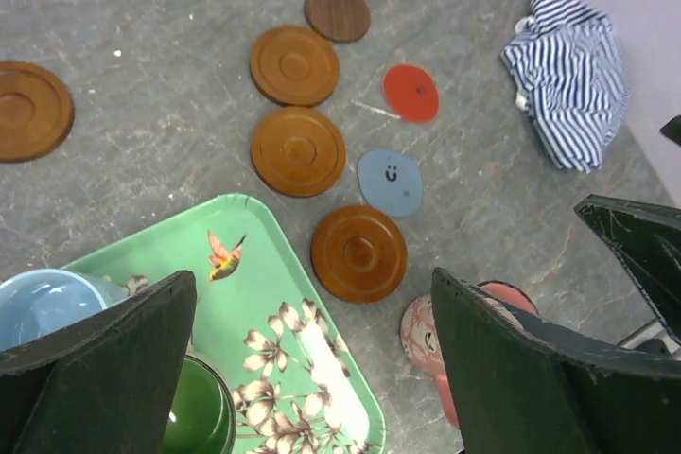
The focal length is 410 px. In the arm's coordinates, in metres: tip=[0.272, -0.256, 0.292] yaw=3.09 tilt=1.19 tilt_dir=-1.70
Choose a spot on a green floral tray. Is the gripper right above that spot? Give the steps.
Green floral tray: pixel (267, 338)
Where the gripper would land: (256, 326)
Offset right in the picture ≈ 0.012 m
Offset up in the picture ≈ -0.011 m
Picture right, in the arm's axes = (cos(yaw), sin(yaw)) = (cos(3.09), sin(3.09)) = (-0.999, 0.052)
Picture up, in the arm's axes = (-sin(yaw), cos(yaw)) = (-0.052, -0.999)
Move = offset right × picture right + offset up × picture up = 0.012 × (-0.999, 0.052) + (-0.011) × (-0.052, -0.999) = (-0.011, 0.012) m
New position = tip + move = (0.272, -0.256) + (-0.011, 0.012) = (0.261, -0.244) m
Distance to move = √((-0.011)² + 0.012²) = 0.016 m
Lined up (within 0.02 m)? 0.016 < 0.02, so yes
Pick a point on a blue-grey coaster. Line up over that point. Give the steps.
Blue-grey coaster: pixel (389, 175)
Where the gripper would land: (256, 326)
Offset right in the picture ≈ 0.151 m
Offset up in the picture ≈ 0.178 m
Picture right, in the arm's axes = (cos(yaw), sin(yaw)) = (cos(3.09), sin(3.09)) = (-0.999, 0.052)
Picture up, in the arm's axes = (-sin(yaw), cos(yaw)) = (-0.052, -0.999)
Move = offset right × picture right + offset up × picture up = 0.151 × (-0.999, 0.052) + 0.178 × (-0.052, -0.999) = (-0.160, -0.170) m
New position = tip + move = (0.272, -0.256) + (-0.160, -0.170) = (0.112, -0.426) m
Distance to move = √((-0.160)² + (-0.170)²) = 0.233 m
Lined up before moving (within 0.02 m)? 0.233 ≥ 0.02, so no
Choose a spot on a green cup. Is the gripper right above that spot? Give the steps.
Green cup: pixel (200, 429)
Where the gripper would land: (256, 326)
Offset right in the picture ≈ -0.044 m
Offset up in the picture ≈ -0.080 m
Picture right, in the arm's axes = (cos(yaw), sin(yaw)) = (cos(3.09), sin(3.09)) = (-0.999, 0.052)
Picture up, in the arm's axes = (-sin(yaw), cos(yaw)) = (-0.052, -0.999)
Move = offset right × picture right + offset up × picture up = -0.044 × (-0.999, 0.052) + (-0.080) × (-0.052, -0.999) = (0.048, 0.078) m
New position = tip + move = (0.272, -0.256) + (0.048, 0.078) = (0.320, -0.178) m
Distance to move = √(0.048² + 0.078²) = 0.092 m
Lined up (within 0.02 m)? 0.092 ≥ 0.02, so no
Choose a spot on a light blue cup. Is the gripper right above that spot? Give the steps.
Light blue cup: pixel (43, 298)
Where the gripper would land: (256, 326)
Offset right in the picture ≈ -0.190 m
Offset up in the picture ≈ 0.020 m
Picture right, in the arm's axes = (cos(yaw), sin(yaw)) = (cos(3.09), sin(3.09)) = (-0.999, 0.052)
Picture up, in the arm's axes = (-sin(yaw), cos(yaw)) = (-0.052, -0.999)
Move = offset right × picture right + offset up × picture up = -0.190 × (-0.999, 0.052) + 0.020 × (-0.052, -0.999) = (0.189, -0.030) m
New position = tip + move = (0.272, -0.256) + (0.189, -0.030) = (0.461, -0.286) m
Distance to move = √(0.189² + (-0.030)²) = 0.191 m
Lined up (within 0.02 m)? 0.191 ≥ 0.02, so no
